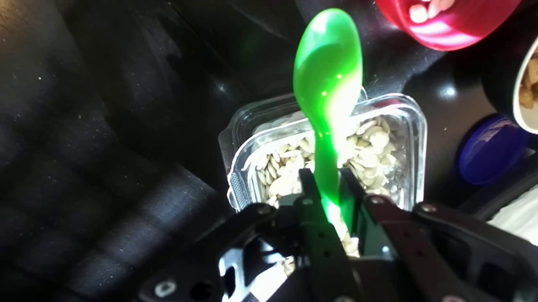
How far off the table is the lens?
about 23.8 cm

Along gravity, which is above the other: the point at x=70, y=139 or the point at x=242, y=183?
the point at x=242, y=183

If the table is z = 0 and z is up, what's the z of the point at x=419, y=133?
about 7.5 cm

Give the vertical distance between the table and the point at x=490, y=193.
about 2.0 cm

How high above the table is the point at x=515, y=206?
about 4.0 cm

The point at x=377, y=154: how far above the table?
about 5.5 cm

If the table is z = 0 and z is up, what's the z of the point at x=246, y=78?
about 0.0 cm

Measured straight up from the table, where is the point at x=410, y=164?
about 6.9 cm

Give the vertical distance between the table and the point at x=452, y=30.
about 2.8 cm

